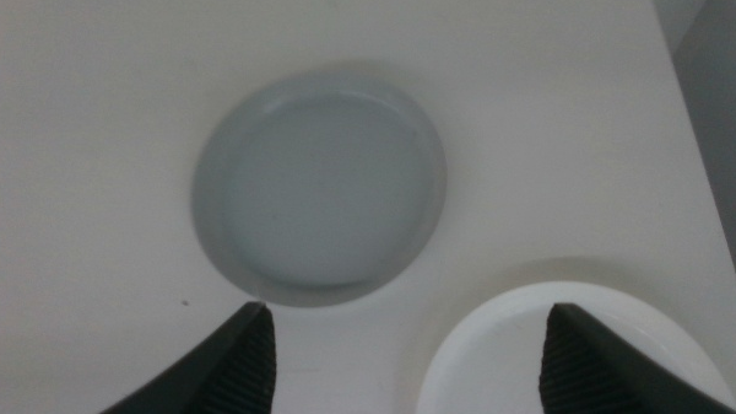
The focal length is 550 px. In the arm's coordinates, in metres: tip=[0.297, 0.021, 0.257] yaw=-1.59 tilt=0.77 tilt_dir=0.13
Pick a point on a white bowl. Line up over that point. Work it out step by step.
White bowl: at (502, 359)
Going straight down, the gripper lands at: (444, 399)
Offset right in the picture ≈ 0.038 m
Offset up in the picture ≈ 0.025 m
Picture right, in the arm's axes = (cos(yaw), sin(yaw)) = (cos(-1.59), sin(-1.59)) = (-0.019, -1.000)
Picture up, in the arm's axes = (-sin(yaw), cos(yaw)) = (1.000, -0.019)
Move = offset right · picture right + offset up · picture up = 0.038 · (-0.019, -1.000) + 0.025 · (1.000, -0.019) = (0.024, -0.038) m
Goal = tip + move = (0.297, 0.021) + (0.024, -0.038) = (0.321, -0.017) m
Distance to move = √(0.024² + (-0.038)²) = 0.045 m
Already lined up (within 0.02 m)? 0.045 ≥ 0.02, so no
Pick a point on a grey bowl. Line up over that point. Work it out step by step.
Grey bowl: at (320, 199)
Going straight down, the gripper lands at: (444, 399)
Offset right in the picture ≈ -0.087 m
Offset up in the picture ≈ 0.139 m
Picture right, in the arm's axes = (cos(yaw), sin(yaw)) = (cos(-1.59), sin(-1.59)) = (-0.019, -1.000)
Picture up, in the arm's axes = (-sin(yaw), cos(yaw)) = (1.000, -0.019)
Move = offset right · picture right + offset up · picture up = -0.087 · (-0.019, -1.000) + 0.139 · (1.000, -0.019) = (0.141, 0.084) m
Goal = tip + move = (0.297, 0.021) + (0.141, 0.084) = (0.438, 0.105) m
Distance to move = √(0.141² + 0.084²) = 0.164 m
Already lined up (within 0.02 m)? 0.164 ≥ 0.02, so no
